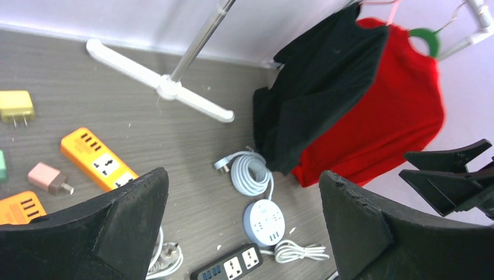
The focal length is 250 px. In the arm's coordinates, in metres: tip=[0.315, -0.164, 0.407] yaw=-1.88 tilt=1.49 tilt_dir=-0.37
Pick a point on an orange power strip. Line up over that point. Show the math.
Orange power strip: at (21, 208)
Spot straight below the gripper: (108, 260)
Error right in the image: about -0.134 m
Error up in the image: about 0.049 m
Image right, in the arm's axes = (cos(yaw), sin(yaw)) = (cos(-1.88), sin(-1.88)) = (-0.304, -0.953)
Image up, in the arm's axes = (-sin(yaw), cos(yaw)) = (0.953, -0.304)
Move = error right * image right + error up * image up = -0.134 * (-0.304, -0.953) + 0.049 * (0.953, -0.304) = (0.087, 0.113) m
Target = tip + move = (0.315, -0.164) + (0.087, 0.113) = (0.402, -0.051) m
Length of the move = sqrt(0.087^2 + 0.113^2) = 0.143 m
Lined up to begin with (within 0.02 m)? 0.143 >= 0.02, so no
